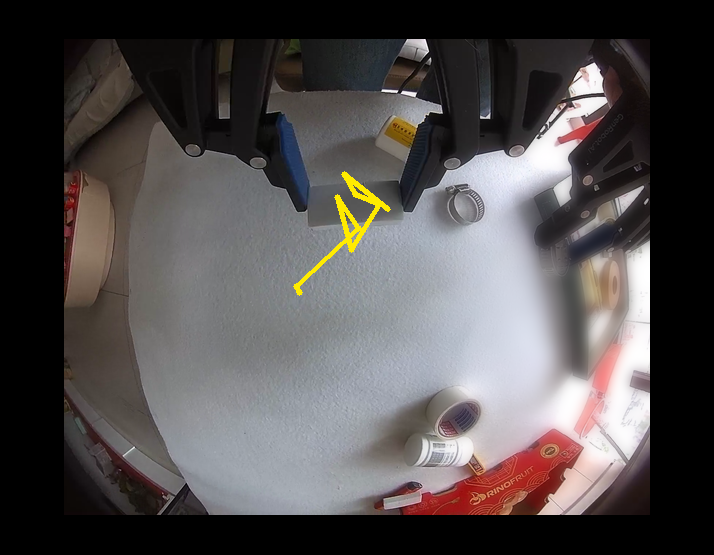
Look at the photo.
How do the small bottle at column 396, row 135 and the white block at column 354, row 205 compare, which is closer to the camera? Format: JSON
{"answer": "white block"}
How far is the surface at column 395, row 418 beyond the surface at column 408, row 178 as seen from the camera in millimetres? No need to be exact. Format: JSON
{"answer_mm": 90}
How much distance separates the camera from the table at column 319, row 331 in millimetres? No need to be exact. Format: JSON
{"answer_mm": 189}
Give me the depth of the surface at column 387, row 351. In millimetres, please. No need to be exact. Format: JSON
{"answer_mm": 189}
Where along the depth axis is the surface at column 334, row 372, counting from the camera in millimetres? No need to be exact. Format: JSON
{"answer_mm": 186}
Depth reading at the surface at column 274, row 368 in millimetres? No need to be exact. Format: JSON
{"answer_mm": 185}
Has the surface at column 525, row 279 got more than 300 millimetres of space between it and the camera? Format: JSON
{"answer": false}
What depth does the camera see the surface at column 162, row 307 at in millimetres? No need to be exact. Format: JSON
{"answer_mm": 184}
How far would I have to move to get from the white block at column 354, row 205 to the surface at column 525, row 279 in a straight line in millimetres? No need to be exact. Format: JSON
{"answer_mm": 212}
